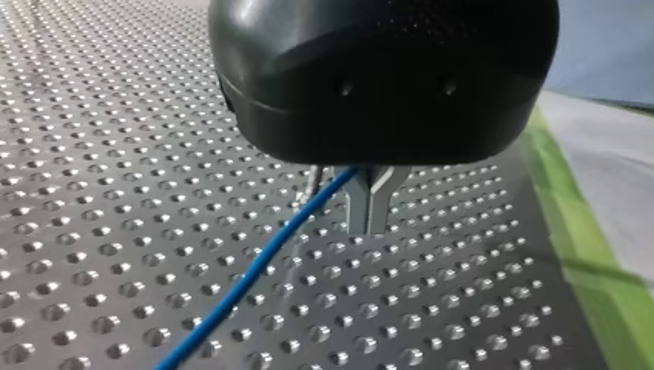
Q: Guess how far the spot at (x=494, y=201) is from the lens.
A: 32.7 centimetres or so.
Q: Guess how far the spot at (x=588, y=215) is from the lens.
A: 33.8 centimetres or so.
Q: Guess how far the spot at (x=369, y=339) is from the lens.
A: 19.9 centimetres or so.
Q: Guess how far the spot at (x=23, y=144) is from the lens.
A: 27.0 centimetres or so.
